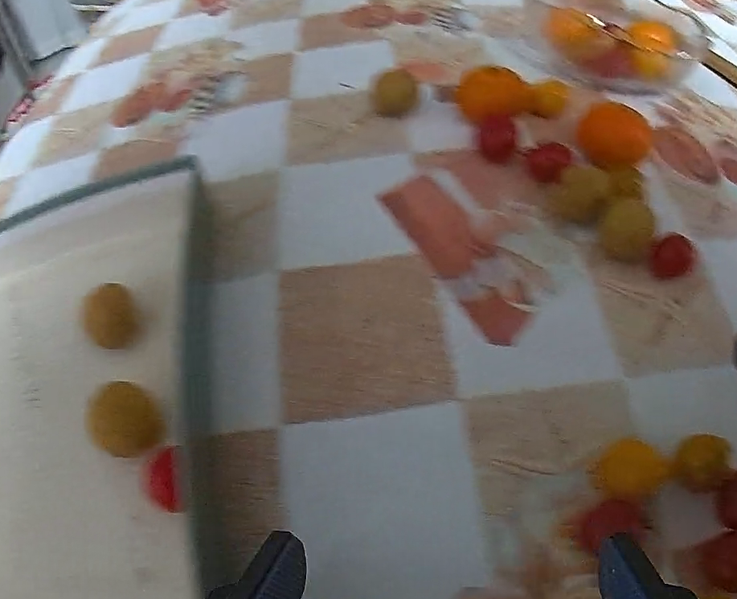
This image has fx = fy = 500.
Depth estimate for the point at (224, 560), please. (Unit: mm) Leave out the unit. 139
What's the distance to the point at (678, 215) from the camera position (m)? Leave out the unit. 0.209
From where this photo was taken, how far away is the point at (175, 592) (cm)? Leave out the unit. 13.4
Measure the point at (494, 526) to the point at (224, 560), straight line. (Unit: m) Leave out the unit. 0.089
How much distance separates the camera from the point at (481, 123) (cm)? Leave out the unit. 22.7
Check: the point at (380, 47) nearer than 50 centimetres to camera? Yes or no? Yes.
